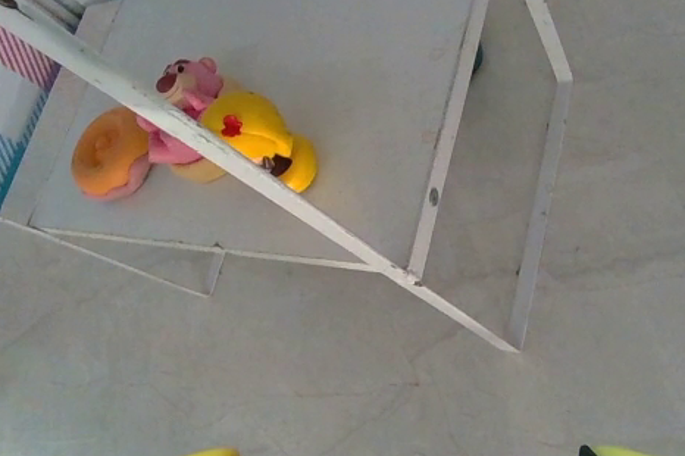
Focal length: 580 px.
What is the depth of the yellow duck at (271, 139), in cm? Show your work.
True size ~ 5.4 cm
Endpoints: (217, 98), (317, 173)
Size in the image = sqrt((317 - 217)**2 + (173 - 98)**2) = 125 px
Depth = focal length * true size / size in the image = 580 * 5.4 / 125 = 25.1 cm
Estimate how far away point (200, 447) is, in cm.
46.1
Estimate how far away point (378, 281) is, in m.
0.437
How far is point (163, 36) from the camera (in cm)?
37.7
